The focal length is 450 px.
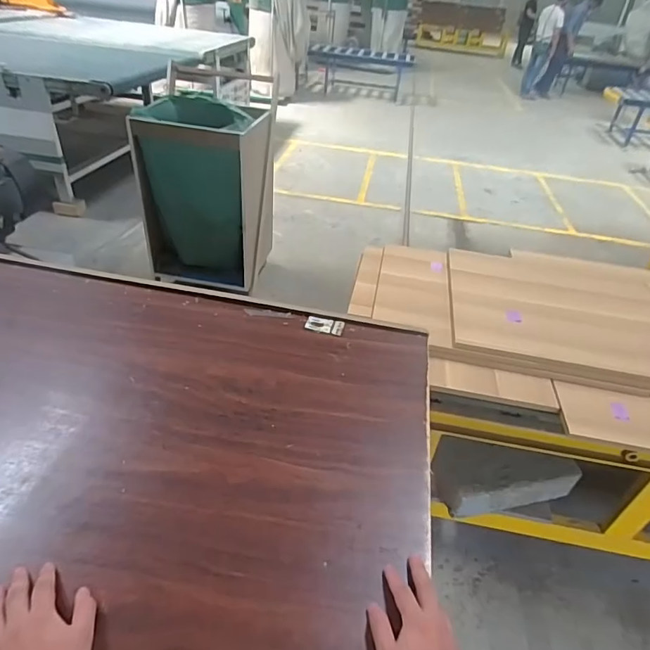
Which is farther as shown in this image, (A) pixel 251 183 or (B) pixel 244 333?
(A) pixel 251 183

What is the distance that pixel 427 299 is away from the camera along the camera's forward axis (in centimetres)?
138.4

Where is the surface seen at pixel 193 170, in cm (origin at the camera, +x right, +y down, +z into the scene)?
(-59.8, -70.4, 205.8)

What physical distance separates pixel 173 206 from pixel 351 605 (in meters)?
2.059

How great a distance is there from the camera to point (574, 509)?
1684 mm

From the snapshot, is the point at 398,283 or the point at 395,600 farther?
the point at 398,283

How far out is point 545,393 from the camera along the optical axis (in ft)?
3.810

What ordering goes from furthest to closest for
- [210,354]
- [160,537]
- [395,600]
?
[210,354], [160,537], [395,600]

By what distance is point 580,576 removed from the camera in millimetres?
1424

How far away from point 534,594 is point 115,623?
1315 millimetres

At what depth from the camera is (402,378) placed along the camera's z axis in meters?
0.792

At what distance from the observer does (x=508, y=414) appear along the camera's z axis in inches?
47.19

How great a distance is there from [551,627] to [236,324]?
4.155 feet

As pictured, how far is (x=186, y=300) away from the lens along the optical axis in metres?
0.956

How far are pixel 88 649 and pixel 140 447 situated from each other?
26.9cm

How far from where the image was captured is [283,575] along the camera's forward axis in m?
0.535

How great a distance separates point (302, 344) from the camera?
0.887 meters

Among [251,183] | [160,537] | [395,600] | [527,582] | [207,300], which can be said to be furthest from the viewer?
[251,183]

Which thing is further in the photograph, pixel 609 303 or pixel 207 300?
pixel 609 303

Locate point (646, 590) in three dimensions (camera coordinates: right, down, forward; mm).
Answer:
(999, 826, 1405)

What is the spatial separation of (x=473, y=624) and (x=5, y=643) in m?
1.267

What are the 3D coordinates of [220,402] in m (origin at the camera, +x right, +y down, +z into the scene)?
(-0.175, 0.130, 0.755)

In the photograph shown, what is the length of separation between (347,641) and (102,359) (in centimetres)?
60.1
